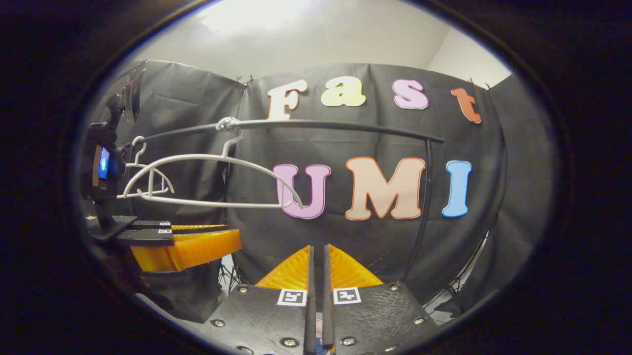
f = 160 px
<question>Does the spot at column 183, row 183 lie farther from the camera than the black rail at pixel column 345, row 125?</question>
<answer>yes</answer>
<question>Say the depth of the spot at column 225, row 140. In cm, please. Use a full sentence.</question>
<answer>The spot at column 225, row 140 appears at a camera distance of 85.9 centimeters.</answer>
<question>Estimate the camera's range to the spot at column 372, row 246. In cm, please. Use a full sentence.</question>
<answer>The distance from the camera to the spot at column 372, row 246 is 65.0 centimeters.</answer>
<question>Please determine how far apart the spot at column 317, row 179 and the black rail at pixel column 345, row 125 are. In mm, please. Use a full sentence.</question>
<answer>Measured in 3D, the distance from the spot at column 317, row 179 to the black rail at pixel column 345, row 125 is 466 millimeters.</answer>
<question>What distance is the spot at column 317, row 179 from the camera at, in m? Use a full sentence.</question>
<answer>The distance from the camera to the spot at column 317, row 179 is 0.741 meters.</answer>
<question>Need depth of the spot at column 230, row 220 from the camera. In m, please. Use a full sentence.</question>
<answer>The spot at column 230, row 220 lies at roughly 0.909 meters from the camera.</answer>
